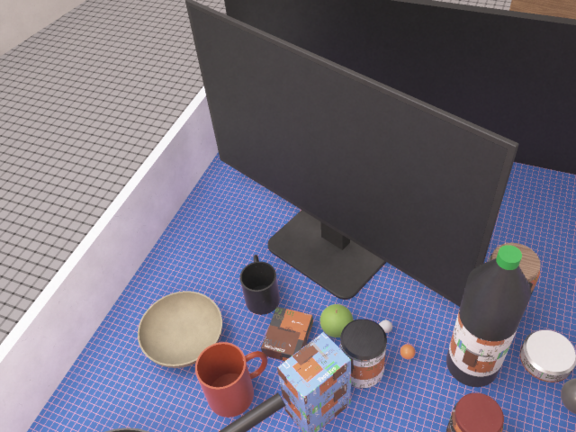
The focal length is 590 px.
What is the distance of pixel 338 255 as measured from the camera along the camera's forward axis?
1.179 metres

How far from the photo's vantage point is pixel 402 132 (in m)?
0.839

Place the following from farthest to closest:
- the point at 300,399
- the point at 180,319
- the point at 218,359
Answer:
1. the point at 180,319
2. the point at 218,359
3. the point at 300,399

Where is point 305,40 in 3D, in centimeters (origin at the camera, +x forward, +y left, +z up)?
(130.2, -3.9, 38.8)

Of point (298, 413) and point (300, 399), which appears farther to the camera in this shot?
point (298, 413)

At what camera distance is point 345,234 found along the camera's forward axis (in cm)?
112.2

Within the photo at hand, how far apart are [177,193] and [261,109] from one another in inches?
13.08

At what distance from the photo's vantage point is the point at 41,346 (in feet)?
3.213

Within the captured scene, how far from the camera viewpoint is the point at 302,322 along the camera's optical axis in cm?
106.1

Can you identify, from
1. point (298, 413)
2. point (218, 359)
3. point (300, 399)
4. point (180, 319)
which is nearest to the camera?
point (300, 399)

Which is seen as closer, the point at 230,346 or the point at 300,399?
the point at 300,399

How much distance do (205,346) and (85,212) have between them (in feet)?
4.379

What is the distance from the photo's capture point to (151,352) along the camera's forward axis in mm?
1054

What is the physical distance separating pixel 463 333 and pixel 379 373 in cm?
16.3

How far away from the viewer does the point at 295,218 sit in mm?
1251

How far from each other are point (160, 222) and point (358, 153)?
50.2 cm

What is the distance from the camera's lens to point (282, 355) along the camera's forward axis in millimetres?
1034

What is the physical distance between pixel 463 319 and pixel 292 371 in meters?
0.267

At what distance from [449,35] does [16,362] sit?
976 mm

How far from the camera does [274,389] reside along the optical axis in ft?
3.327

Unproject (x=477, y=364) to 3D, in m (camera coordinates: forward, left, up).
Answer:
(0.931, -0.299, -0.233)

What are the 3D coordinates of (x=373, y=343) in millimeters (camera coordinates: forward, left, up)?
(935, -136, -202)
